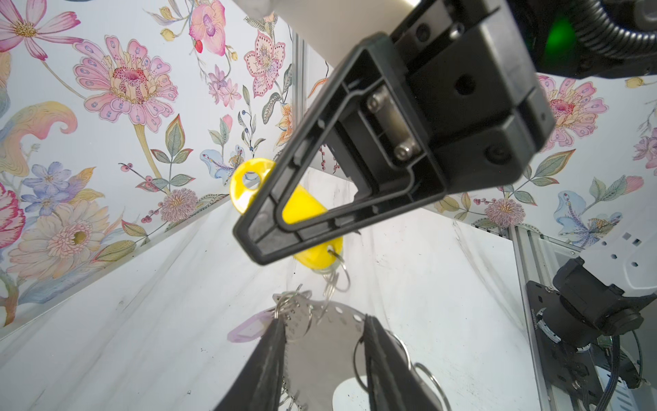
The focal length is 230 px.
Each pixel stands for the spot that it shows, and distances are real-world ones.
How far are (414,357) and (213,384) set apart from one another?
0.297 m

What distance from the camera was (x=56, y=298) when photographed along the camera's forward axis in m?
0.402

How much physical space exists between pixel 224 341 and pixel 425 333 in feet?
1.082

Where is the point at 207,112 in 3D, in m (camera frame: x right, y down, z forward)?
(-0.283, -0.197, 0.554)

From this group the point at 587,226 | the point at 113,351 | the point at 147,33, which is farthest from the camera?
the point at 587,226

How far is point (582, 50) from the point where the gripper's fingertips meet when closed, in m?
0.193

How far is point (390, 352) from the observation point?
7.2 centimetres

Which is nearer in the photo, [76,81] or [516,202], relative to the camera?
[76,81]

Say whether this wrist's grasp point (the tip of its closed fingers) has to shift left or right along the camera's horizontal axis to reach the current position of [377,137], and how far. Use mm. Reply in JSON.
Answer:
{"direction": "right", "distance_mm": 22}

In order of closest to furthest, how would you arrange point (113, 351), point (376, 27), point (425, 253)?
point (376, 27)
point (113, 351)
point (425, 253)

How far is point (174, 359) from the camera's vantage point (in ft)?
1.095

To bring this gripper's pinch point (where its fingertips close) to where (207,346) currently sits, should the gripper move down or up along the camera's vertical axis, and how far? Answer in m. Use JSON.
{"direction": "down", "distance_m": 0.158}

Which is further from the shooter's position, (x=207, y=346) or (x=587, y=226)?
(x=587, y=226)

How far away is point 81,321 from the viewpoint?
36.4cm

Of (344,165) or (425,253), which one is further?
(425,253)

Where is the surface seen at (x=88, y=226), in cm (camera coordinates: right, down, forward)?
(-43.3, 4.5, 42.0)

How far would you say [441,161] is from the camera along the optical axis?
9.2cm

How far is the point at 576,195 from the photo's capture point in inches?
22.21

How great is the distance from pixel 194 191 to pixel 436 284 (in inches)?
23.73

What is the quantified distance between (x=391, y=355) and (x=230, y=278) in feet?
1.441

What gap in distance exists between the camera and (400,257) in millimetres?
527

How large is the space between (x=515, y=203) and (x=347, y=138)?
0.741 meters

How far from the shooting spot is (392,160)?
0.096 m

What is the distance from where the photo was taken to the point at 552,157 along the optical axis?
1.822ft

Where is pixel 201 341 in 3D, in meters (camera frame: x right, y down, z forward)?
(-0.191, 0.205, 0.355)

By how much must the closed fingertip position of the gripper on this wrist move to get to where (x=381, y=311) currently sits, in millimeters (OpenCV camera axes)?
(103, 139, 325)

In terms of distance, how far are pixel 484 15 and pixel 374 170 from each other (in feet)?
0.191
